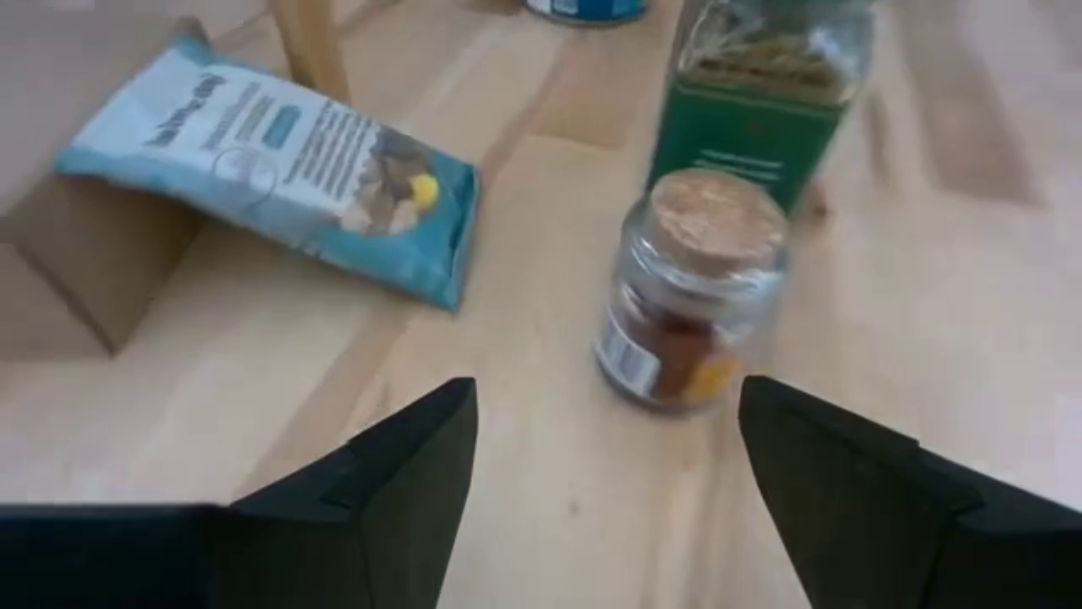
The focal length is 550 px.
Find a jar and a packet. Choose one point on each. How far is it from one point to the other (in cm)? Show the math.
Jar: pixel (700, 261), depth ~ 12.4 cm
Packet: pixel (212, 134), depth ~ 15.1 cm
Difference in the image plane ~ 13.4 cm
Depth difference = 15.1 - 12.4 = 2.7 cm
Straight-line distance = sqrt(difference in the image plane**2 + depth difference**2) = sqrt(13.4**2 + 2.7**2) = 13.7 cm
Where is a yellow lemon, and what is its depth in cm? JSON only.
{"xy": [423, 183], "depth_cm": 18.9}
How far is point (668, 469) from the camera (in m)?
0.15
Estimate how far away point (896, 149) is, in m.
0.29
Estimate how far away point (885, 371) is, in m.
0.18
